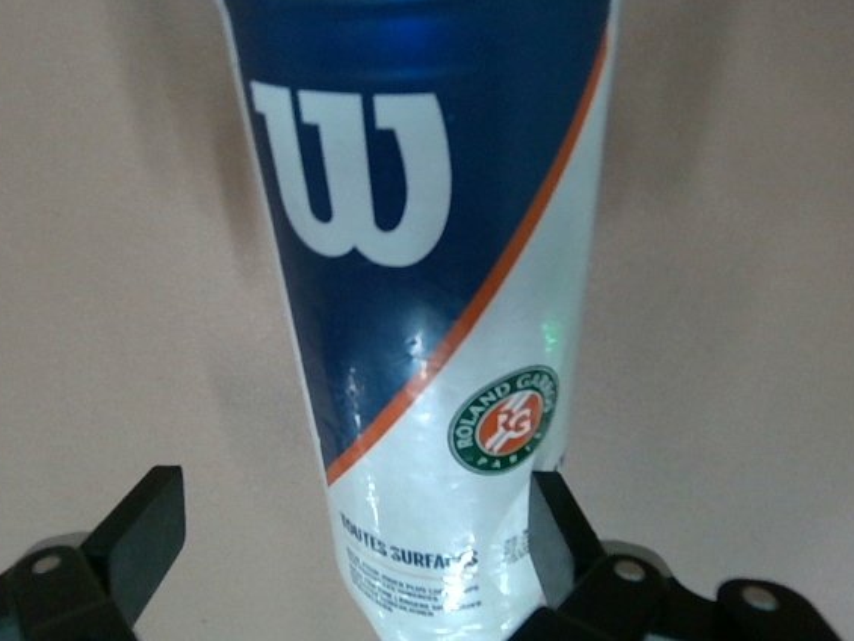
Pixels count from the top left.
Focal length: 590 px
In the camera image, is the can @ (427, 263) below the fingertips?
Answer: no
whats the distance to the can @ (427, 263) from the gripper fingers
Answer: 0.092 metres
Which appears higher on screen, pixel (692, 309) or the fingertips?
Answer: pixel (692, 309)
